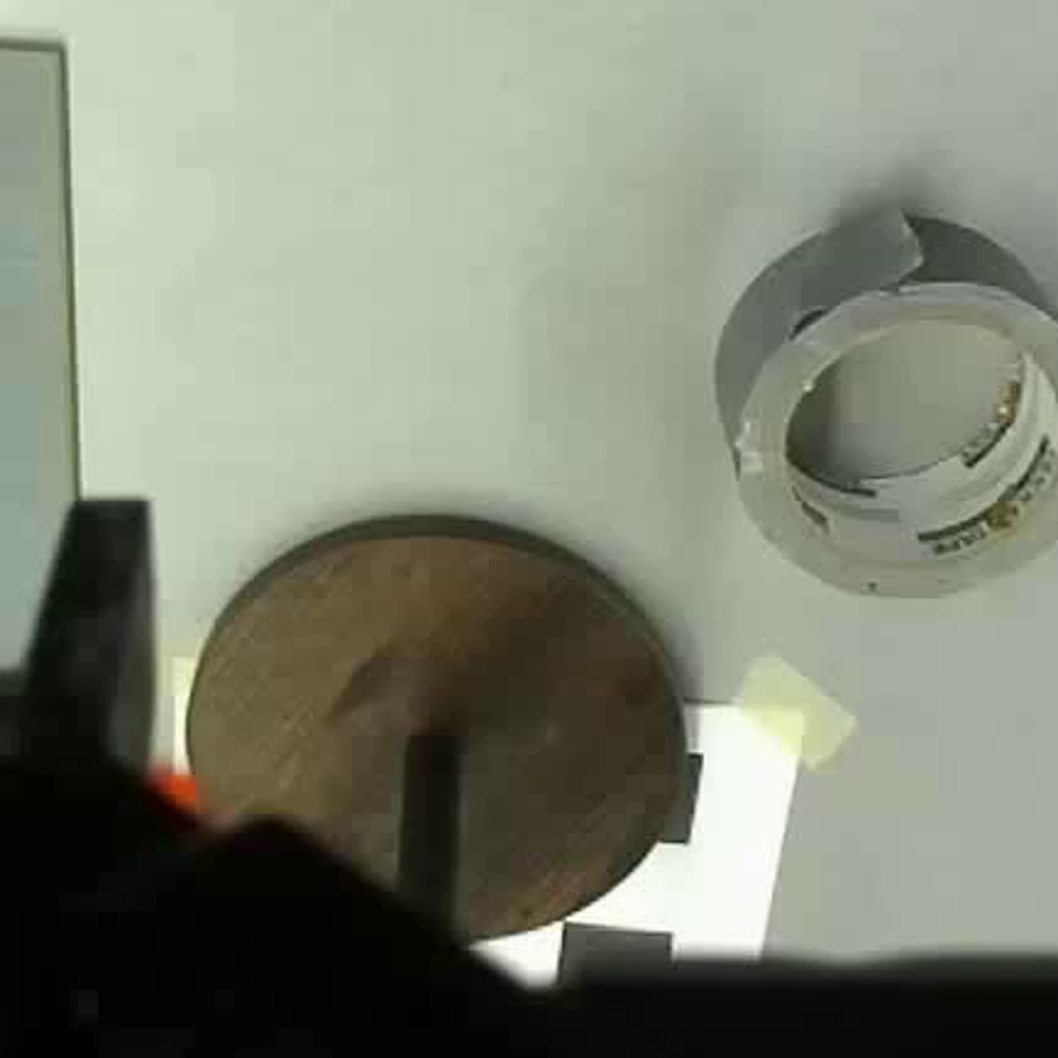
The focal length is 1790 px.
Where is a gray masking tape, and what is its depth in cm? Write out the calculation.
Location: (919, 529)
Edge pixels: (782, 259), (1021, 560)
Size in pixels = √((1021 - 782)² + (560 - 259)²) = 384 px
Real size ≈ 10.9 cm
Distance = focal length × real size / size in pixels = 1790 × 10.9 / 384 = 50.8 cm
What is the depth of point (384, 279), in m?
0.557
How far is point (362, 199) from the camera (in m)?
0.547
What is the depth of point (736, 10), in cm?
51.0
